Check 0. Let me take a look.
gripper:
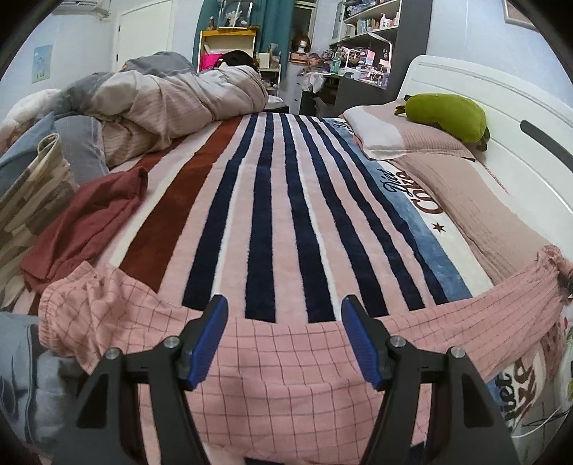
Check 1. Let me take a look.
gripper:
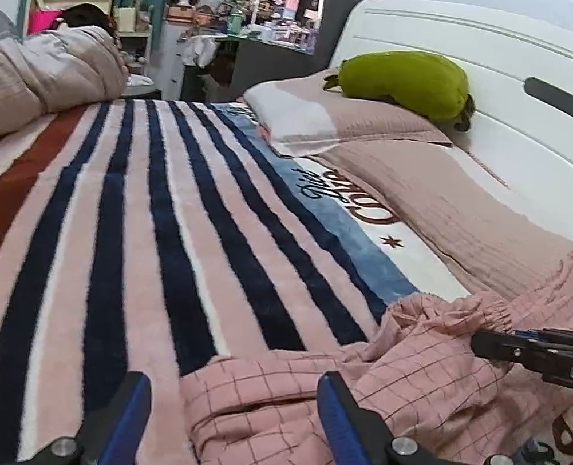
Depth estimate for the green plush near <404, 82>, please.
81.6 centimeters
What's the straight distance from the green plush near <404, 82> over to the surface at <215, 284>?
76.4 centimeters
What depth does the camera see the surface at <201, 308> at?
28.3 centimeters
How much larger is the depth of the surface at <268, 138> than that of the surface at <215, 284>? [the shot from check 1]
51.1 centimeters
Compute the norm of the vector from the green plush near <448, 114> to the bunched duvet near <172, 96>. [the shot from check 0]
93.3 centimeters
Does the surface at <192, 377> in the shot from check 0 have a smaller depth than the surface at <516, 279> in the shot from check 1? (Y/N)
Y
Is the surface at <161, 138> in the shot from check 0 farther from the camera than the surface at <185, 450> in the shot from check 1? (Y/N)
Y
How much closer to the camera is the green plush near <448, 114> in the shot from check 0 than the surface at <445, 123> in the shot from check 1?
34.4 centimeters
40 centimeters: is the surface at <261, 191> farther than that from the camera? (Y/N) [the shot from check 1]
Y
